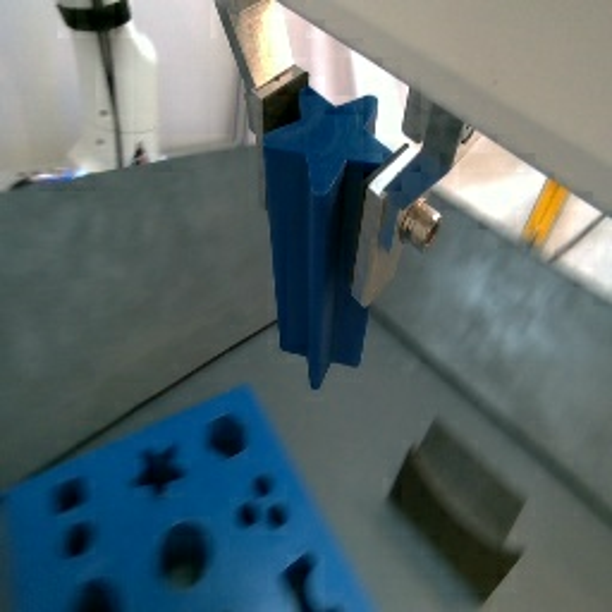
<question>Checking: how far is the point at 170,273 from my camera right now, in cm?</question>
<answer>The point at 170,273 sits about 47.3 cm away.</answer>
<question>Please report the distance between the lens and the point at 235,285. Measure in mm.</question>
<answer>Estimated at 537 mm.</answer>
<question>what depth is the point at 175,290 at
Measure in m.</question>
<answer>I'd estimate 0.476 m.</answer>
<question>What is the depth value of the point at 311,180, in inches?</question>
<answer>Depth: 4.3 in.</answer>
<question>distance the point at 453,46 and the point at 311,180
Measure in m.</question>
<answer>Close to 0.048 m.</answer>
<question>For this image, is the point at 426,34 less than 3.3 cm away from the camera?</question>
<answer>No</answer>
